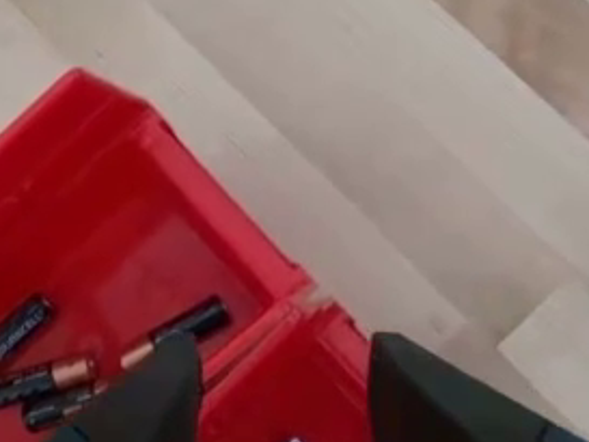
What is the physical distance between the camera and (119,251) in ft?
1.009

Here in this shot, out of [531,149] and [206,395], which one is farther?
[531,149]

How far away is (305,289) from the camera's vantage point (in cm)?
23.5

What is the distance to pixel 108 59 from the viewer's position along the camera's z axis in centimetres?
32.8

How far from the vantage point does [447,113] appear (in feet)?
1.056

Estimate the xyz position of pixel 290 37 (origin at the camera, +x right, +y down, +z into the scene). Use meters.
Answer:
(-0.003, -0.085, 0.329)

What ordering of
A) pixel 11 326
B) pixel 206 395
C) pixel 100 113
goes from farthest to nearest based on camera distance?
1. pixel 11 326
2. pixel 100 113
3. pixel 206 395

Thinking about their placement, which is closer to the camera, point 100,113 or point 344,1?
point 100,113

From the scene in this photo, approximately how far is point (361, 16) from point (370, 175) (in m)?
0.076

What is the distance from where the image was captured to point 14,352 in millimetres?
298

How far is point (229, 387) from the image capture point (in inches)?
7.91

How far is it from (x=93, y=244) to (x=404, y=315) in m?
0.139

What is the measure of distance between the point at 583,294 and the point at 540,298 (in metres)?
0.018

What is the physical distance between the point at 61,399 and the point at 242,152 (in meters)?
0.135

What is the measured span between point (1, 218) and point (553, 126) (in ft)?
0.768

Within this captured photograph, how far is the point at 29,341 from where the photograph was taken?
0.299 metres

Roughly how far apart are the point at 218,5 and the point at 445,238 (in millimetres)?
150

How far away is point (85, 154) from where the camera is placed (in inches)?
9.99

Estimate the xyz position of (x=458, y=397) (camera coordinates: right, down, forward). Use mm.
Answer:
(19, 20, 82)

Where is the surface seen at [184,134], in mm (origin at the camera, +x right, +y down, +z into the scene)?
(-51, -39, 321)

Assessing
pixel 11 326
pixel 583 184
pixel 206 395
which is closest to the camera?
pixel 206 395

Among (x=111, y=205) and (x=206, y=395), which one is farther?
(x=111, y=205)

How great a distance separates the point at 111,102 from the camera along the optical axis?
24.2cm
